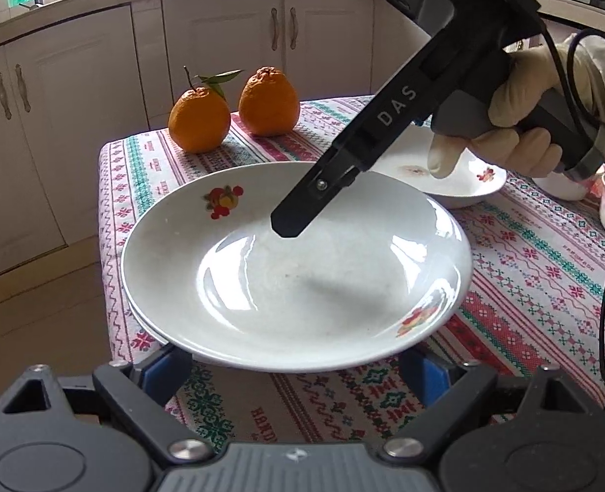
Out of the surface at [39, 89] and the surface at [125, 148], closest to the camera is the surface at [125, 148].
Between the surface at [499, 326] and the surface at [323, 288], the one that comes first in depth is the surface at [323, 288].
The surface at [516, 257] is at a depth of 27.8 cm.
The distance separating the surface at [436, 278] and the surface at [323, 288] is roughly 5.6 cm.
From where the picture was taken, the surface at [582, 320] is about 21.6 cm away.
